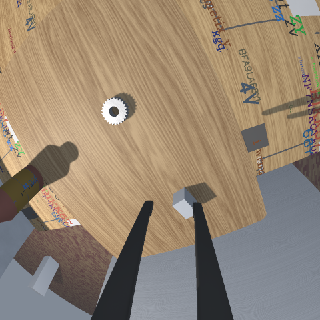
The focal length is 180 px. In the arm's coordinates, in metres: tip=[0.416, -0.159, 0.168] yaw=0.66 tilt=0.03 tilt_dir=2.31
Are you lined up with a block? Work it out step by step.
Block: pixel (183, 203)
Going straight down, the gripper lands at: (178, 148)
Offset right in the picture ≈ 0.011 m
Offset up in the picture ≈ -0.074 m
Picture right, in the arm's axes = (cos(yaw), sin(yaw)) = (cos(0.66), sin(0.66)) = (0.790, 0.613)
Picture up, in the arm's axes = (-sin(yaw), cos(yaw)) = (-0.613, 0.790)
Move = offset right × picture right + offset up × picture up = 0.011 × (0.790, 0.613) + (-0.074) × (-0.613, 0.790) = (0.054, -0.052) m
Target = tip + move = (0.416, -0.159) + (0.054, -0.052) = (0.470, -0.211) m
Length of the move = √(0.054² + (-0.052)²) = 0.075 m
Lined up (within 0.02 m)? 0.075 ≥ 0.02, so no
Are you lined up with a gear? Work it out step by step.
Gear: pixel (110, 113)
Going straight down, the gripper lands at: (178, 148)
Offset right in the picture ≈ -0.093 m
Offset up in the picture ≈ 0.051 m
Picture right, in the arm's axes = (cos(yaw), sin(yaw)) = (cos(0.66), sin(0.66)) = (0.790, 0.613)
Picture up, in the arm's axes = (-sin(yaw), cos(yaw)) = (-0.613, 0.790)
Move = offset right × picture right + offset up × picture up = -0.093 × (0.790, 0.613) + 0.051 × (-0.613, 0.790) = (-0.105, -0.017) m
Target = tip + move = (0.416, -0.159) + (-0.105, -0.017) = (0.311, -0.176) m
Length of the move = √((-0.105)² + (-0.017)²) = 0.106 m
Lined up (within 0.02 m)? 0.106 ≥ 0.02, so no
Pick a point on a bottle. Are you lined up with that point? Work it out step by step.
Bottle: pixel (13, 196)
Going straight down, the gripper lands at: (178, 148)
Offset right in the picture ≈ -0.281 m
Offset up in the picture ≈ -0.058 m
Picture right, in the arm's axes = (cos(yaw), sin(yaw)) = (cos(0.66), sin(0.66)) = (0.790, 0.613)
Picture up, in the arm's axes = (-sin(yaw), cos(yaw)) = (-0.613, 0.790)
Move = offset right × picture right + offset up × picture up = -0.281 × (0.790, 0.613) + (-0.058) × (-0.613, 0.790) = (-0.186, -0.218) m
Target = tip + move = (0.416, -0.159) + (-0.186, -0.218) = (0.230, -0.377) m
Length of the move = √((-0.186)² + (-0.218)²) = 0.287 m
Lined up (within 0.02 m)? 0.287 ≥ 0.02, so no
